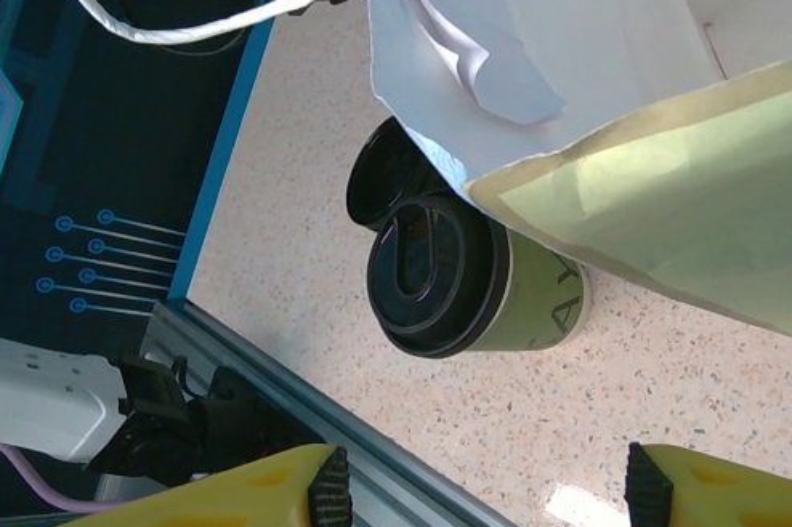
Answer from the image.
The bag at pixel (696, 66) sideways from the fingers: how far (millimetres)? 108 mm to the right, roughly.
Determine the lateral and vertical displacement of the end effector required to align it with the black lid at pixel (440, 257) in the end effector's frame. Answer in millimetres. The gripper should go 20 mm to the left and 69 mm down.
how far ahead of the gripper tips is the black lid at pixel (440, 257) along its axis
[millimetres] About 200 mm.
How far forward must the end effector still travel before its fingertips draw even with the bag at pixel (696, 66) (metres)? Estimated 0.254 m.
